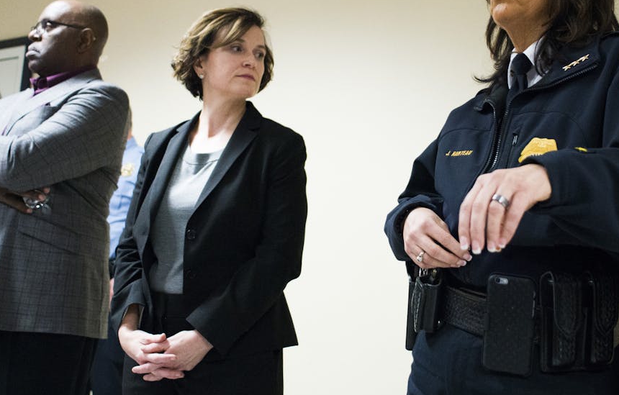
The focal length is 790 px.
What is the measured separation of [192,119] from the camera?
2.02 meters

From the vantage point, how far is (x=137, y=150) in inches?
147

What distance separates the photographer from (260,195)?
1808 millimetres

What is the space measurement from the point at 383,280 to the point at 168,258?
1.58 meters

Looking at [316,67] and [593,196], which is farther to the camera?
[316,67]

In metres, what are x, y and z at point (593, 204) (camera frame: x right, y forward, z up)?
(0.34, 0.95, -0.01)

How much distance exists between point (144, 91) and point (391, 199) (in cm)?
160

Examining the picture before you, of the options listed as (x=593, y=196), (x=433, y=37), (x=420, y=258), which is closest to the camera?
(x=593, y=196)

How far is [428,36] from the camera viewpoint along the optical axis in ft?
10.6

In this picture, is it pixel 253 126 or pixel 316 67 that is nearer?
pixel 253 126

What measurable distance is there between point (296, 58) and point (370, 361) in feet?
4.62

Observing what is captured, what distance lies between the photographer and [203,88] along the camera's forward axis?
2.11 meters

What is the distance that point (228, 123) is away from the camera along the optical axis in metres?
1.97

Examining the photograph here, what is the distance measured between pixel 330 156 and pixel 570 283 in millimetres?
2422

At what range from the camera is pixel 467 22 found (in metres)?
3.14

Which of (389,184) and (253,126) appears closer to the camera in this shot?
(253,126)

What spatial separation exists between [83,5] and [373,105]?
1523 mm

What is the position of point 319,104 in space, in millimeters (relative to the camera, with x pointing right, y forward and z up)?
(43, 3528, 415)

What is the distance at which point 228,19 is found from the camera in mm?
2018

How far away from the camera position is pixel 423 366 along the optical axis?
3.96 feet

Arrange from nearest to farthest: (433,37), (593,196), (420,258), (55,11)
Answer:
(593,196)
(420,258)
(55,11)
(433,37)

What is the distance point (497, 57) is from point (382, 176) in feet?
5.95

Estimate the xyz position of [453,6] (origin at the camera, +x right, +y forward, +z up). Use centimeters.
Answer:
(58, 319, 77)
